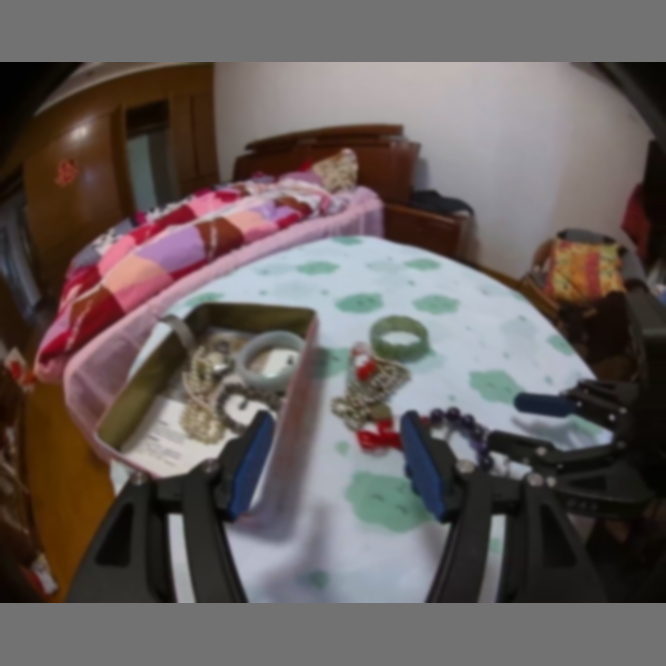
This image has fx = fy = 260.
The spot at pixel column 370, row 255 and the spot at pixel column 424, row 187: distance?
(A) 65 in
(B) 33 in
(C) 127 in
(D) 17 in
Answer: A
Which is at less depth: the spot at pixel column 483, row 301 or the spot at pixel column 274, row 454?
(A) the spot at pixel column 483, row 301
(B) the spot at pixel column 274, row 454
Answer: B
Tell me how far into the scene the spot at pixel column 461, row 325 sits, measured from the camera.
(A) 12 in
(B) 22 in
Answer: A
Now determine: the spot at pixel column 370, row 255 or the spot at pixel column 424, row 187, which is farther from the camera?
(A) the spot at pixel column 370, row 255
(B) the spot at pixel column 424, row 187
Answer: B
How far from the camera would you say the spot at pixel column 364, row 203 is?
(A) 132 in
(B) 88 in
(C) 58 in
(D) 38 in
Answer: C
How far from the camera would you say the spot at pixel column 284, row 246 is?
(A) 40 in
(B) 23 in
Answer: A
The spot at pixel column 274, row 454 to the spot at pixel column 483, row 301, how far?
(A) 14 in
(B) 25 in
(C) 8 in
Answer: A
